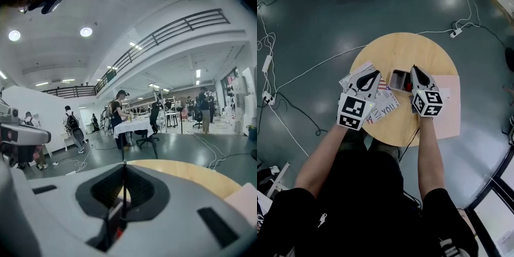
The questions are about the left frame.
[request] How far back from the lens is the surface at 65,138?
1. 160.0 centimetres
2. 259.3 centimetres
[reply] 2
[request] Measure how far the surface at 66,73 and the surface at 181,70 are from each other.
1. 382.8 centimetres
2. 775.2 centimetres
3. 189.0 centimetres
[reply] 2
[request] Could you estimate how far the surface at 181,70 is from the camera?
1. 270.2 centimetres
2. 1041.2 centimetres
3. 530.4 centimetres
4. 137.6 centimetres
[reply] 1
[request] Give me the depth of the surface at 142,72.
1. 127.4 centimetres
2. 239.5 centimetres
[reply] 2
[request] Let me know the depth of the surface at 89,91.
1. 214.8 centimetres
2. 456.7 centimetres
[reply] 2
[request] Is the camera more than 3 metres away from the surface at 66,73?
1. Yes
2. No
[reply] 1
